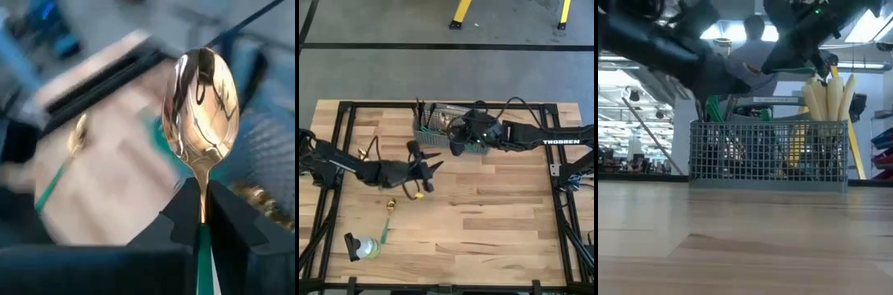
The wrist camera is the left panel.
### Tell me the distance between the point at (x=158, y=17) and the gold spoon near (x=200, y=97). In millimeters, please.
That's roughly 2681mm.

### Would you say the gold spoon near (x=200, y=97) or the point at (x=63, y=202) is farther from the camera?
The point at (x=63, y=202).

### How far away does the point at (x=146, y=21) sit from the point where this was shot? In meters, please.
I'd estimate 2.514m.

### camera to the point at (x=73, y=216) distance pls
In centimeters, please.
The point at (x=73, y=216) sits about 41.1cm away.

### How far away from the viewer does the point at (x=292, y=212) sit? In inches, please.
Around 10.9in.

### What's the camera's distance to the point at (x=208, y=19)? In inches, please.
Looks like 86.2in.

